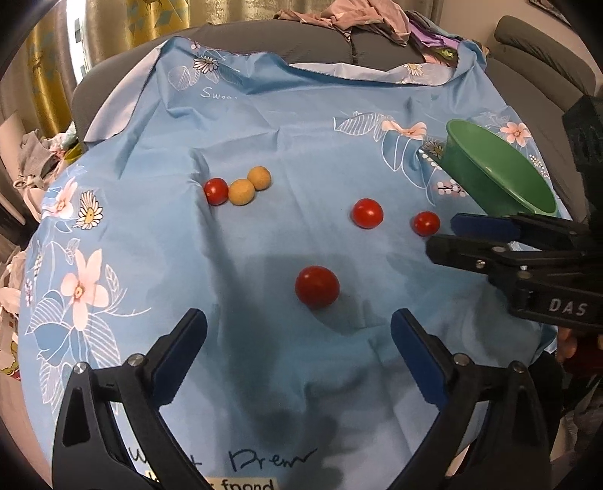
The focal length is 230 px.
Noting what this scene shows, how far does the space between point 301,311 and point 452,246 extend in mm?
114

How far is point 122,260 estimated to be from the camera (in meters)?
0.176

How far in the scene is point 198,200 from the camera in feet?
0.629

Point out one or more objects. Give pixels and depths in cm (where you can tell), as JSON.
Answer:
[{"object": "grey sofa", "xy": [381, 49]}, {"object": "tan fruits", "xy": [248, 186], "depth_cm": 22.0}, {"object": "blue flowered cloth", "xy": [263, 124], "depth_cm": 27.7}]

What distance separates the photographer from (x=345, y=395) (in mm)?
106

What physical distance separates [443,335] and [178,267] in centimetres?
20.8

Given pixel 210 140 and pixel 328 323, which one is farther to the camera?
pixel 210 140

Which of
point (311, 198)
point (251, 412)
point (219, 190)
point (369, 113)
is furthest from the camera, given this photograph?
point (369, 113)

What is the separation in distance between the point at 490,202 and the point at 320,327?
0.228 metres

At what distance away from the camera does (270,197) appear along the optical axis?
0.238 m

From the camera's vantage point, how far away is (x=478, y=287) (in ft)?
0.493

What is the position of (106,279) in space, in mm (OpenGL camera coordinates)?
(-190, -32, -162)

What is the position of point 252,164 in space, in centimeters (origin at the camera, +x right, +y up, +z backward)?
(-6.1, 10.1, -26.7)

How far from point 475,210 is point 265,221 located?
23.0cm

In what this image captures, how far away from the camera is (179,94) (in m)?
0.354

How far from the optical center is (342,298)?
17.7 cm

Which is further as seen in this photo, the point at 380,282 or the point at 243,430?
the point at 380,282

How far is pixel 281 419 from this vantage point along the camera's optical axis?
98mm
